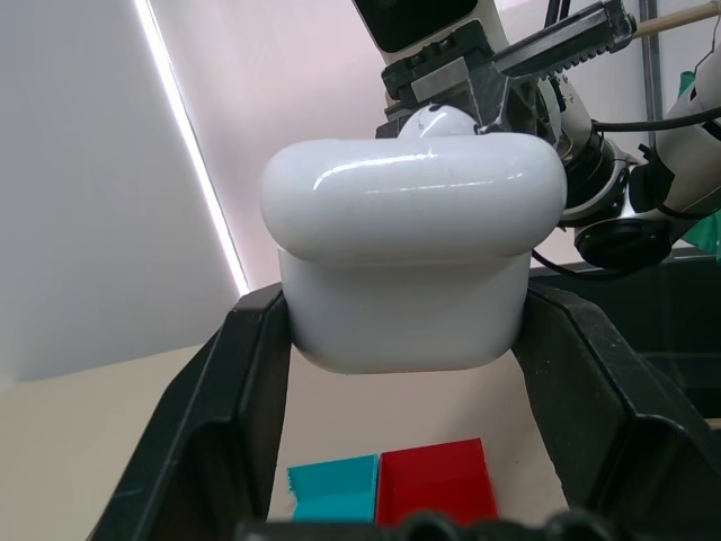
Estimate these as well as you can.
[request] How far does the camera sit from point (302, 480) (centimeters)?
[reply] Approximately 32.6 cm.
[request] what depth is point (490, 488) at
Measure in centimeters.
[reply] 28.9 cm from the camera.
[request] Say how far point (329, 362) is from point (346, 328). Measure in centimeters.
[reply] My estimate is 0.9 cm.
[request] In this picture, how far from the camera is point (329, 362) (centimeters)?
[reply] I'd say 9.4 cm.
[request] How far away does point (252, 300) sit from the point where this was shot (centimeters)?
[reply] Roughly 8.8 cm from the viewpoint.
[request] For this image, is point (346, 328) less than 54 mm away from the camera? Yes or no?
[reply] no
